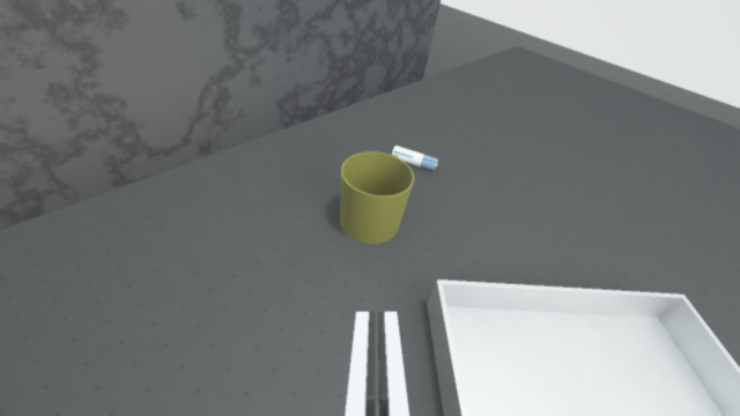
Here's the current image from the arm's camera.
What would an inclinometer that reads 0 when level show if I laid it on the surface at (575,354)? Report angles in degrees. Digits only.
0
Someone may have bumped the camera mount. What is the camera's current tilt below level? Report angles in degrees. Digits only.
42
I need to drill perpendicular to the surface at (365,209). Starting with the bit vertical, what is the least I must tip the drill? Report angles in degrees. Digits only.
87
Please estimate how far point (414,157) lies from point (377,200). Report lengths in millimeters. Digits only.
181
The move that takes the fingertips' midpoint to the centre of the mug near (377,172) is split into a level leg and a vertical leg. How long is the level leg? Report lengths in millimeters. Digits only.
246
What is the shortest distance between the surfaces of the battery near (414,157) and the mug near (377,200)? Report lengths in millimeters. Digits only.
70
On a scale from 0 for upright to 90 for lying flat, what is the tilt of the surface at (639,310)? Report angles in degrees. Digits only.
0
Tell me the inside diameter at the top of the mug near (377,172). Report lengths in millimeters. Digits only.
75
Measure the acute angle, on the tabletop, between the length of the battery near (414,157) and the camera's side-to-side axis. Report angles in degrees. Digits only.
21
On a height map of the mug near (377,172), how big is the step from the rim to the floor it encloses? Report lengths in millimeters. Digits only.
68
